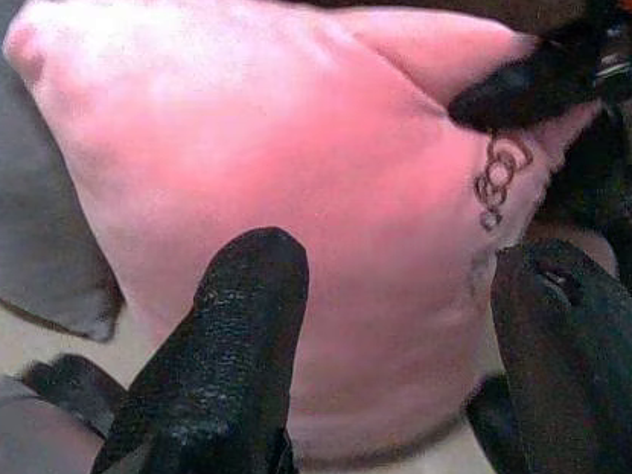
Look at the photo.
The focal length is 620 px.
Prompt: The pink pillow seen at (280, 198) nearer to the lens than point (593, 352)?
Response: Nope

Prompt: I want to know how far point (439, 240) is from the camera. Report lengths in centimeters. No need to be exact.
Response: Roughly 33 cm from the viewpoint.

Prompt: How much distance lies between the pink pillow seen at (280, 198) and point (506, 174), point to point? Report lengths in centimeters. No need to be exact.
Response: 12 cm or so.

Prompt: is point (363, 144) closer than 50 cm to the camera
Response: Yep

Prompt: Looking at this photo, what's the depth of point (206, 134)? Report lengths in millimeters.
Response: It's 307 mm away.

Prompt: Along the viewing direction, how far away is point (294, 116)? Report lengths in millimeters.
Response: 304 mm or so.

